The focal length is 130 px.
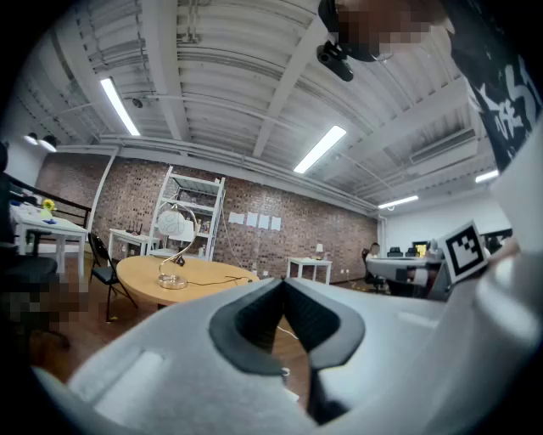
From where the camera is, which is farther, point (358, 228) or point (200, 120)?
point (358, 228)

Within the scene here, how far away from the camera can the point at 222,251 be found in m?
2.130

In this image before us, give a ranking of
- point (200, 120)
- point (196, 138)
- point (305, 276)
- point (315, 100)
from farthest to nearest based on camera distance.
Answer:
point (305, 276) > point (196, 138) > point (200, 120) > point (315, 100)

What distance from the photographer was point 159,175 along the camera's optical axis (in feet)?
6.123

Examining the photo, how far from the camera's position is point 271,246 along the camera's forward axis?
246.2 cm

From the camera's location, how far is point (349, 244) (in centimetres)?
324.4

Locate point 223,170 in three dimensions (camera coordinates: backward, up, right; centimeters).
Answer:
(-233.9, 91.0, -100.9)

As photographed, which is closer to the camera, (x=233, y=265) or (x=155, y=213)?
(x=155, y=213)

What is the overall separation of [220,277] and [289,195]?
2.340 m

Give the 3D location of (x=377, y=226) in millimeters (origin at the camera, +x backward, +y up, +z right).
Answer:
(-3944, -371, 3760)

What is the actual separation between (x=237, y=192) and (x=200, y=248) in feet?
4.017

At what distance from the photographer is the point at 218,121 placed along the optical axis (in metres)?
1.668

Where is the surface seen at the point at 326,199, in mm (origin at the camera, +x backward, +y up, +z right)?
(-3162, 445, 1338)

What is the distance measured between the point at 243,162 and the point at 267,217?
1140 mm

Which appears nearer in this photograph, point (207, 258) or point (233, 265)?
point (207, 258)

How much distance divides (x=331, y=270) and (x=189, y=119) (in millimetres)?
4285

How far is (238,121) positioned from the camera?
5.421 feet

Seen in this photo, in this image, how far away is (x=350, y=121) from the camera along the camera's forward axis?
135.1cm

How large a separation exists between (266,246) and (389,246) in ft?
13.397

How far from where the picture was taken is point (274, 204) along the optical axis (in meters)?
2.621

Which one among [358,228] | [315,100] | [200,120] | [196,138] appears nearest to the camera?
[315,100]

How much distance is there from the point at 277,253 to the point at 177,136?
9.037ft

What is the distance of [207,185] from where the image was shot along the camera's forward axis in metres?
1.813
